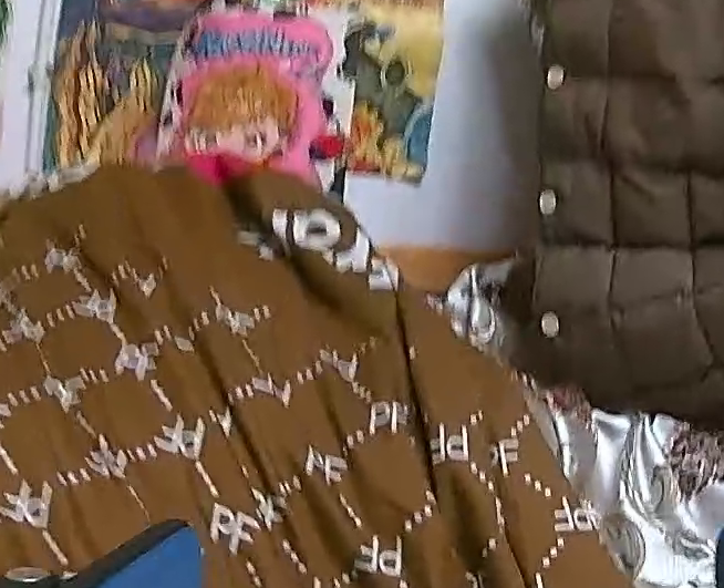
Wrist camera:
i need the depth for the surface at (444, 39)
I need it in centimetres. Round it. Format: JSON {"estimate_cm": 112}
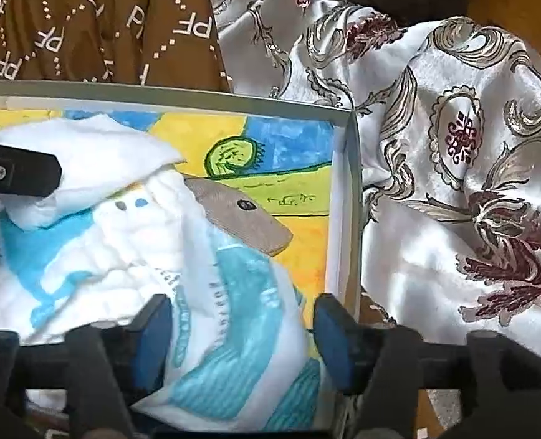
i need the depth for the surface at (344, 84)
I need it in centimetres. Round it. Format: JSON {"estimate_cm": 42}
